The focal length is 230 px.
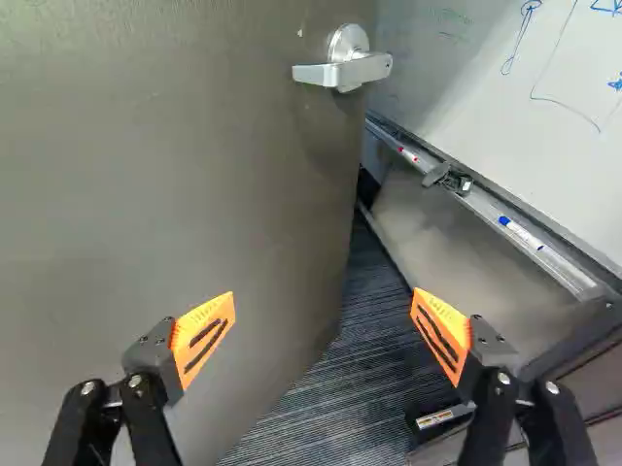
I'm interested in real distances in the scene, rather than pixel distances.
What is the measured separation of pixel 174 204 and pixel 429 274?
1.15 meters

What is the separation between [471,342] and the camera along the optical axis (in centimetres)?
11.9

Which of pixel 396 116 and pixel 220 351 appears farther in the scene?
pixel 396 116

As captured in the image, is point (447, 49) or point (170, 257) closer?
point (170, 257)

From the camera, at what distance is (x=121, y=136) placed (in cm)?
20.4

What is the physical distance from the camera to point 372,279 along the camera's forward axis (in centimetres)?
131.2

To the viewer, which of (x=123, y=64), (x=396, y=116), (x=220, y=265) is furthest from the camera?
(x=396, y=116)

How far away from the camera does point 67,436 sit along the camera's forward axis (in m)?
0.08

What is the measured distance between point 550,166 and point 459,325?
0.63 metres

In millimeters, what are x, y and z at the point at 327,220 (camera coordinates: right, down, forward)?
(17, -48, 527)

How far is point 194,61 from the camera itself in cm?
21.8

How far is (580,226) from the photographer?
483mm

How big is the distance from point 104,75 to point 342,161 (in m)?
0.36

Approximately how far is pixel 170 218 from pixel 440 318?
0.952 feet

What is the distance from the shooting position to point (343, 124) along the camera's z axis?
41.4 cm

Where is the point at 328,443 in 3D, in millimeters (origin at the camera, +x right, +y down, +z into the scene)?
(33, 696, 791)

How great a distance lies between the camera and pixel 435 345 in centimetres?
14.3

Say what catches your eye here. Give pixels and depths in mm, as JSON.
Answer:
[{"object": "blue-capped marker", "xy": [523, 233], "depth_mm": 564}, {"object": "lever handle", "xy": [345, 69], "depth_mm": 280}, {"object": "whiteboard", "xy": [486, 78], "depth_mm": 621}]
